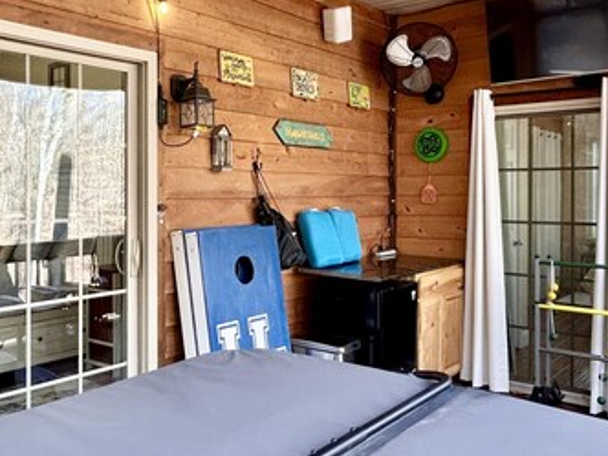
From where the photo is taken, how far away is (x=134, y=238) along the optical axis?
9.98 feet

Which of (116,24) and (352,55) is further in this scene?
(352,55)

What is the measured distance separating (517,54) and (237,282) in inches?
95.3

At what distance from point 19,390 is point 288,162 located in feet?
6.65

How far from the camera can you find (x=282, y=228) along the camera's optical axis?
3732mm

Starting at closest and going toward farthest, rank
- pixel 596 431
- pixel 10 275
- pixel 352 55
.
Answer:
pixel 596 431, pixel 10 275, pixel 352 55

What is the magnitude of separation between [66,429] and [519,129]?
396cm

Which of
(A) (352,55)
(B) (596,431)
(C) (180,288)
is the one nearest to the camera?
(B) (596,431)

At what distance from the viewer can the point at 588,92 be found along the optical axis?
4.13 m

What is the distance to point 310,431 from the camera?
1.43 m

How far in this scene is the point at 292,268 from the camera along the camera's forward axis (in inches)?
152

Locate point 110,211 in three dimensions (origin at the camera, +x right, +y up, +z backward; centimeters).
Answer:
(-96, 8, -297)

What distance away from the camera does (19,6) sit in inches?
96.4

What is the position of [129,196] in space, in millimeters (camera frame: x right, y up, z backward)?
(-881, 158, -3025)

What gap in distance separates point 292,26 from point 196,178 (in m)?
1.29

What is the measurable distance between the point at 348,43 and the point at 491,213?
5.15ft

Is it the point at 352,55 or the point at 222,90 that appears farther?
the point at 352,55

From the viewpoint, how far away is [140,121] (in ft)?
9.92

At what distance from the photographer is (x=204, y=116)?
10.4 ft

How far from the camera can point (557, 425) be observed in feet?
4.82

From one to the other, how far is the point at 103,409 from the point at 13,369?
4.49 feet

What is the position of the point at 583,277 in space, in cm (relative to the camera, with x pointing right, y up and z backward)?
(186, -32, -429)

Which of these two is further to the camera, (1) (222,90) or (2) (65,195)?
(1) (222,90)
